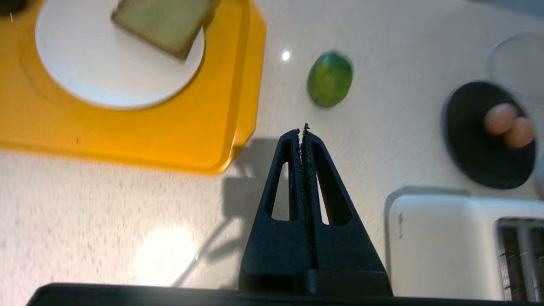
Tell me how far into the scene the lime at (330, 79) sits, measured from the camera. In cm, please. About 37.2 centimeters.
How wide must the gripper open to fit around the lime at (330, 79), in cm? About 6.0 centimeters.
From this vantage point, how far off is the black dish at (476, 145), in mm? About 455 millimeters.
